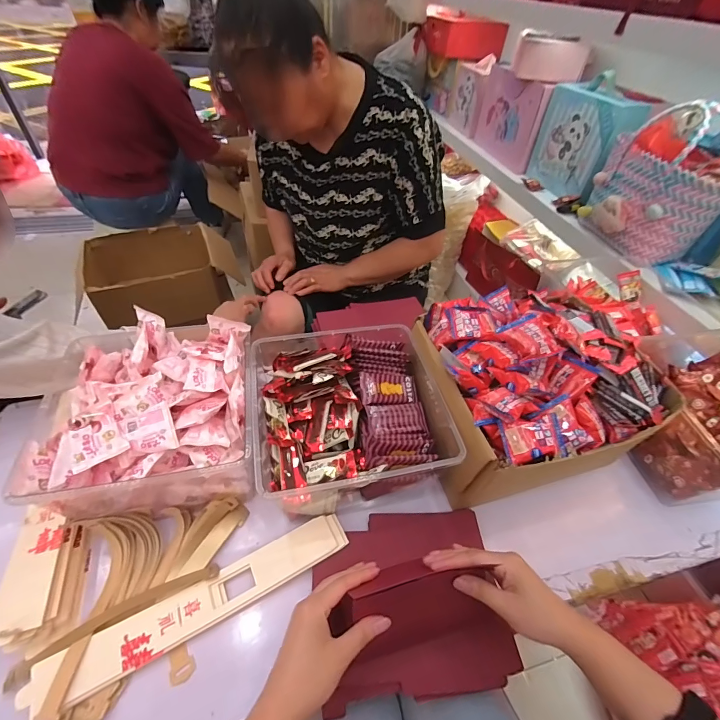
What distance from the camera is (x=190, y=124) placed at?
1386mm

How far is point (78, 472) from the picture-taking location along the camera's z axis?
1.367ft

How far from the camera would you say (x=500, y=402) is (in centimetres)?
42.4

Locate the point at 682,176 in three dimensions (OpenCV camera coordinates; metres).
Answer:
(0.647, -0.369, 0.718)

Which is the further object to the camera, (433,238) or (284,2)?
(433,238)

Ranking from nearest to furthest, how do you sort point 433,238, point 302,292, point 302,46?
point 302,46 → point 433,238 → point 302,292

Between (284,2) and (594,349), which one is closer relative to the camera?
(594,349)

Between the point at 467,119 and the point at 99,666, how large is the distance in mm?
1862

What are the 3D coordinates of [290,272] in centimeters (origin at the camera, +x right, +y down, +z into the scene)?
(-17.5, -22.0, 90.6)

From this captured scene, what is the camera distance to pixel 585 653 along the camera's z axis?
1.124 ft

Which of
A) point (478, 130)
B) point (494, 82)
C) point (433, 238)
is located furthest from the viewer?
point (478, 130)

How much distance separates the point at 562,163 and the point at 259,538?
4.114ft

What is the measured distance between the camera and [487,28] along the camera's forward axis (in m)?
1.443

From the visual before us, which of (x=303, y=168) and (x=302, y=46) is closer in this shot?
(x=302, y=46)

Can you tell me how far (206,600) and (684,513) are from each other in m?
0.698

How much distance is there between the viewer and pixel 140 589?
44.4 cm

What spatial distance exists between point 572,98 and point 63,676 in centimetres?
151.2

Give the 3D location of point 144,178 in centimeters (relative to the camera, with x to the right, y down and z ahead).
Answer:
(-78.2, -66.1, 130.1)

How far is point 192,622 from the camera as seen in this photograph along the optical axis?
1.377 ft

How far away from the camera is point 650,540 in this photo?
0.531m

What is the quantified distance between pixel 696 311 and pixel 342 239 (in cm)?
75.4

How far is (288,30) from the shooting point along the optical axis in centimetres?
58.1

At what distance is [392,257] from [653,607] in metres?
0.956
